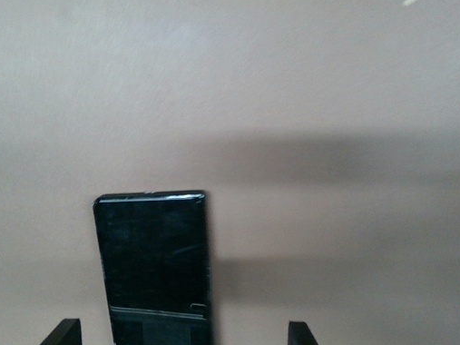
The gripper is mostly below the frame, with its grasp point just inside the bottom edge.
In the plane perpendicular to the gripper's axis, the tool must move to align with the black phone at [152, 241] by 2.6 cm left and 2.7 cm up.
The approach-axis offset between the TCP and the black phone is 6.6 cm.
